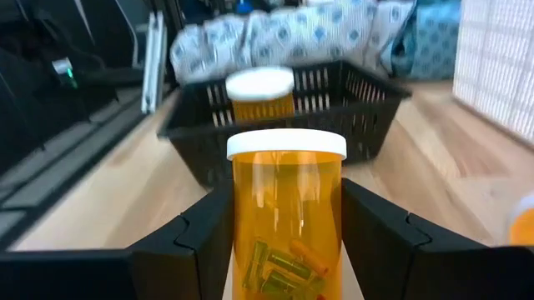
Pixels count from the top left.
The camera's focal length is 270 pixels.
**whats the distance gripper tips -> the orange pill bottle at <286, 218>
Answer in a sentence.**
The orange pill bottle at <286, 218> lies roughly 26 mm from the fingertips.

